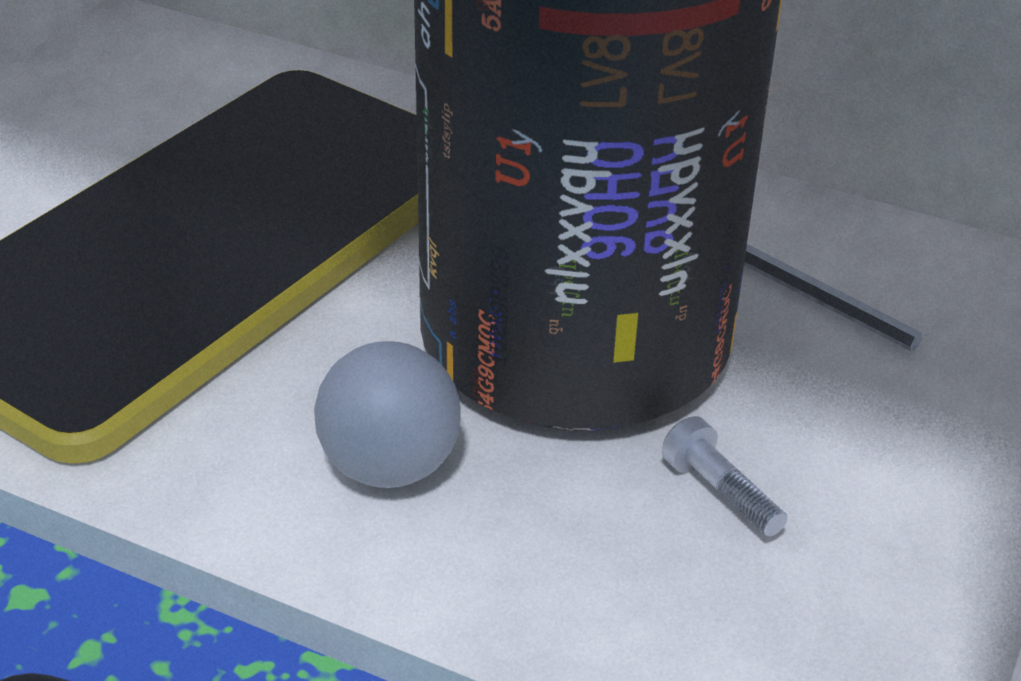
Could you work out the distance between the bolt at (703, 457) and the phone at (194, 257)? -> 12.8 cm.
Give me the direct distance from point (348, 348) to the ball at (387, 414). -> 5.5 cm.
Would you say the phone at (194, 257) or point (671, 572) is farther from the camera? -> The phone at (194, 257).
Point (144, 417) and point (220, 505): distance? -> 2.8 cm.
In terms of distance to the camera, which is greater: the bolt at (703, 457) or point (750, 267)? -> Point (750, 267).
